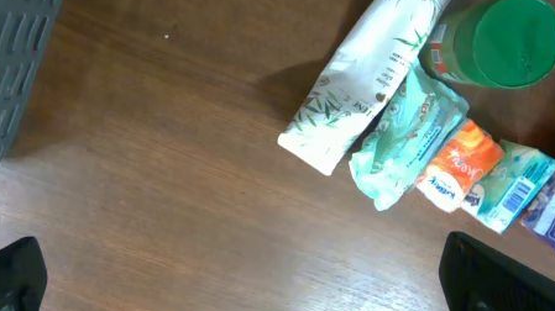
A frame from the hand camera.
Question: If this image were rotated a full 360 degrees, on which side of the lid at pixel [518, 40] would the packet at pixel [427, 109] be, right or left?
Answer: Left

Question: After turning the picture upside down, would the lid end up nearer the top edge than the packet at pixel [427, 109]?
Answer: No

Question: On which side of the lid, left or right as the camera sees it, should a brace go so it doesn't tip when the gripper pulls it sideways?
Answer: Left

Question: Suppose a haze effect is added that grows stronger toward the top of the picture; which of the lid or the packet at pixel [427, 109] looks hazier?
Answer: The lid

